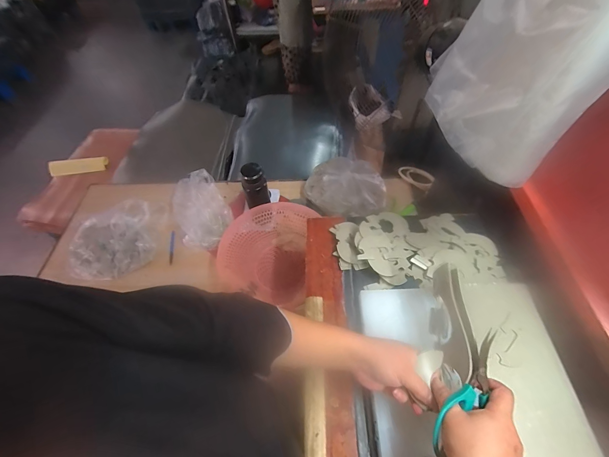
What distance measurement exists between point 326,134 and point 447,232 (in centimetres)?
111.0

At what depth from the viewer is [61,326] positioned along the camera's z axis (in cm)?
20.2

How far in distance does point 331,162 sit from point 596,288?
2.450ft

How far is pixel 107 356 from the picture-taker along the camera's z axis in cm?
21.4

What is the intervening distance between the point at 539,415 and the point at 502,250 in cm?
33.8

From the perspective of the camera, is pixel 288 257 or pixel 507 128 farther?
pixel 288 257

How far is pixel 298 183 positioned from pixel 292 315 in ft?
2.369

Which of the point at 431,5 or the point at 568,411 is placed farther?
the point at 431,5

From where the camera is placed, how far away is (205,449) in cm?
22.4

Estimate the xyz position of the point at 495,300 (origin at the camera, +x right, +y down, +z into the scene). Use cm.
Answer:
(31.9, 12.0, 48.0)

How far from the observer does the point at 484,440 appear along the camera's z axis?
0.944ft

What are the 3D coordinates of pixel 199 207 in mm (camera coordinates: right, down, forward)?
(-341, -67, 928)

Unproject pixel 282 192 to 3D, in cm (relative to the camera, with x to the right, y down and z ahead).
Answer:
(-8.0, -13.2, 105.5)

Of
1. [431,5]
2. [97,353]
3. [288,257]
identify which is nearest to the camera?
[97,353]

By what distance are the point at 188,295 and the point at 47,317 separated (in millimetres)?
164

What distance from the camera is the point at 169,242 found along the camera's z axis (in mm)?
937

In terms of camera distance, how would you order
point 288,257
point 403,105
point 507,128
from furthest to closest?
point 403,105 > point 288,257 > point 507,128

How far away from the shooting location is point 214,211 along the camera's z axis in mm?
937

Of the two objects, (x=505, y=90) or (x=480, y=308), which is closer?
(x=505, y=90)

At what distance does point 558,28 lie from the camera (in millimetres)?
293

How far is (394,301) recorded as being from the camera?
1.656 feet

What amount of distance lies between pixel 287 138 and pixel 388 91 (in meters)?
0.675

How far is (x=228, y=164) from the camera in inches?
66.38
